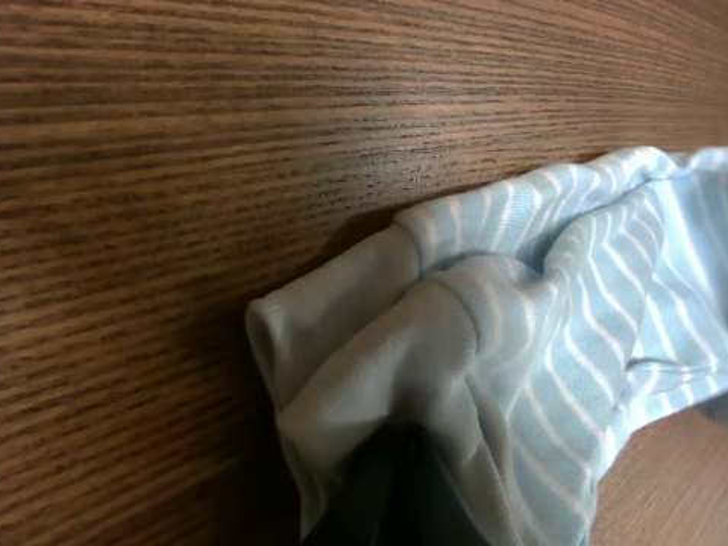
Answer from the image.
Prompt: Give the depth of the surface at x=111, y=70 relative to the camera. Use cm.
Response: From the viewpoint of this photo, the surface at x=111, y=70 is 6.9 cm away.

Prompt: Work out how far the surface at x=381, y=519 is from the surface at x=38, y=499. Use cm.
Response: Straight-line distance, the surface at x=381, y=519 to the surface at x=38, y=499: 4.5 cm.

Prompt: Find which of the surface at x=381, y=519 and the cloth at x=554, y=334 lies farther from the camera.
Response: Of the surface at x=381, y=519 and the cloth at x=554, y=334, the more distant from the viewpoint is the cloth at x=554, y=334.

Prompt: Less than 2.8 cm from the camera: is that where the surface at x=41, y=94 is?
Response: No

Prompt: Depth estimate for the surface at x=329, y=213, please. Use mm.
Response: The surface at x=329, y=213 has a depth from the camera of 92 mm.

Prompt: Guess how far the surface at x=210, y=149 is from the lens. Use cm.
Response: In camera coordinates, the surface at x=210, y=149 has a depth of 7.8 cm.

